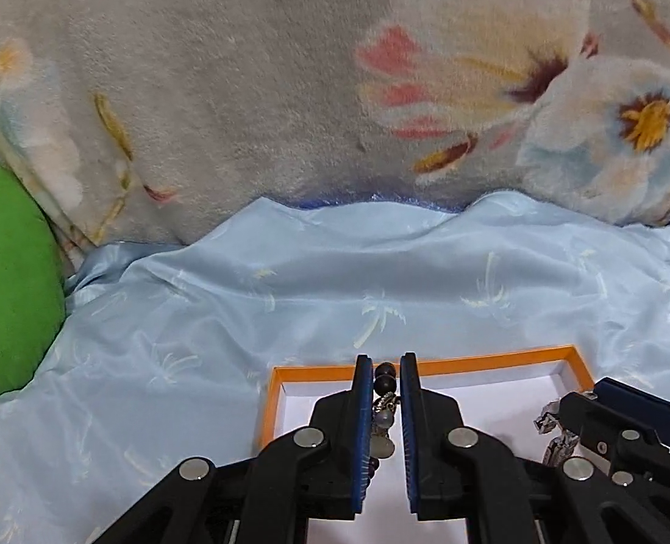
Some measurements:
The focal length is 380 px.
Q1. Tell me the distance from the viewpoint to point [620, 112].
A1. Approx. 0.228 meters.

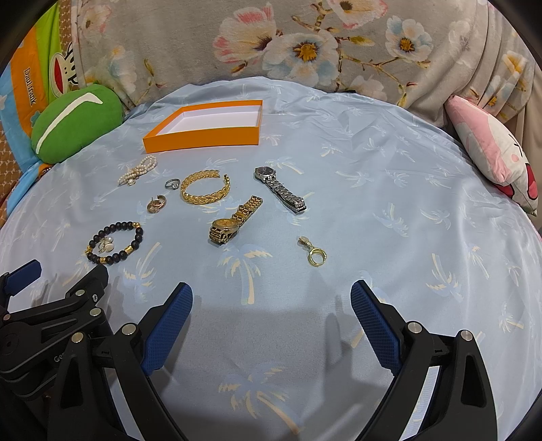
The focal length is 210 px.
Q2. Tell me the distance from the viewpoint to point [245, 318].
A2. Approx. 0.128 meters.

